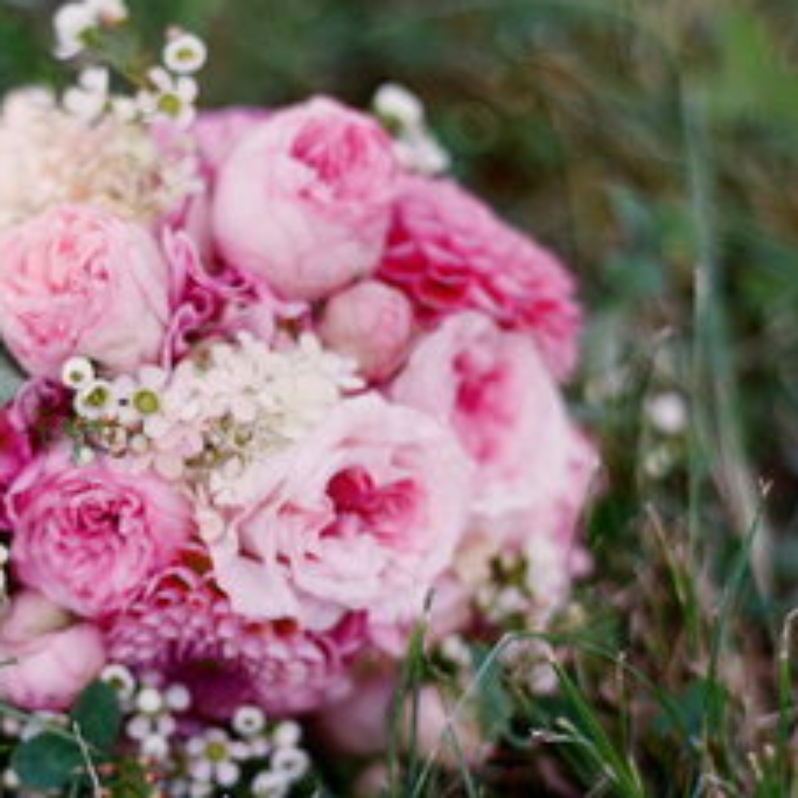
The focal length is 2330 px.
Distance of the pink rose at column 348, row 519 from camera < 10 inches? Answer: nope
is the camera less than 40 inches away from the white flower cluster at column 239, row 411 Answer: yep
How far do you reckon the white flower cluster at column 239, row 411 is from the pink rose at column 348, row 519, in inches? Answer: 1.8 inches
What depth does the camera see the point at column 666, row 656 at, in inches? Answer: 29.9 inches
